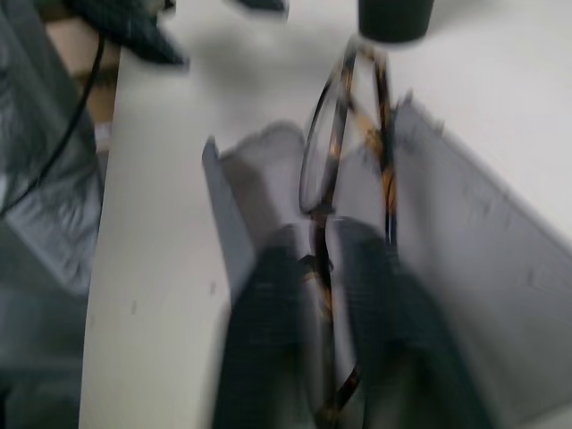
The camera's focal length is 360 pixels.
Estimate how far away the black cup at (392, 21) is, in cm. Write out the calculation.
Actual size ≈ 5.5 cm
Edges: (359, 21), (428, 21)
Size in the image = 428 - 359 = 69 px
Distance = focal length · actual size / size in the image = 360 · 5.5 / 69 = 28.7 cm
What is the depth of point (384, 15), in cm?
27.5
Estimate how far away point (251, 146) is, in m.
0.216
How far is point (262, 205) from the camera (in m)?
0.184
